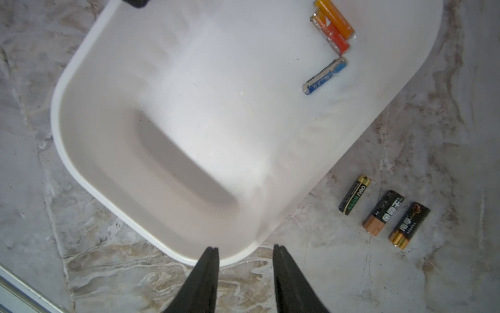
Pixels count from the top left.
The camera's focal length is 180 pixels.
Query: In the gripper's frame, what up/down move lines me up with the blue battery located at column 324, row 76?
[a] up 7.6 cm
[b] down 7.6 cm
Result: [a] up 7.6 cm
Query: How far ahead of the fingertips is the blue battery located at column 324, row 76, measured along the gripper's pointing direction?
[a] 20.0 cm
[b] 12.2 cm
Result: [b] 12.2 cm
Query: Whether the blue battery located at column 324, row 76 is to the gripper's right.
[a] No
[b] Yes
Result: [b] Yes
